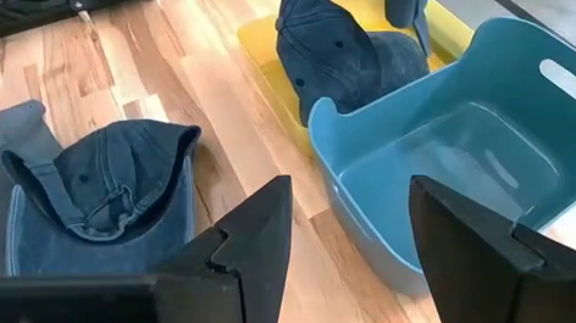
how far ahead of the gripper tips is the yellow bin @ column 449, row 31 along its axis 41.9 centimeters
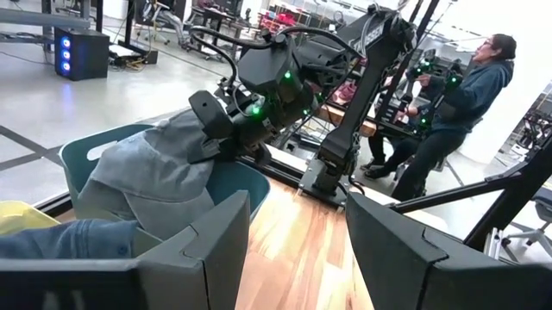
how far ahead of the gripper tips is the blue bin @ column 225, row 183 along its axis 33.3 centimeters
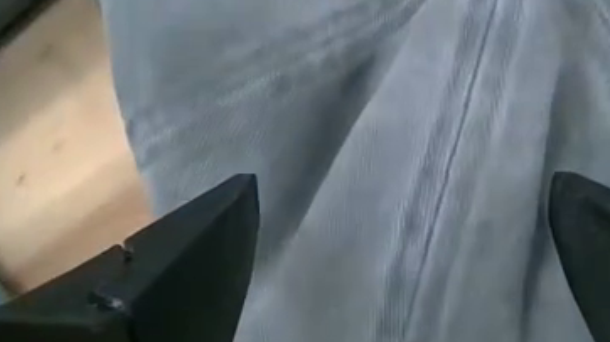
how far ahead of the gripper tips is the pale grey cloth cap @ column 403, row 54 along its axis 2.3 centimeters
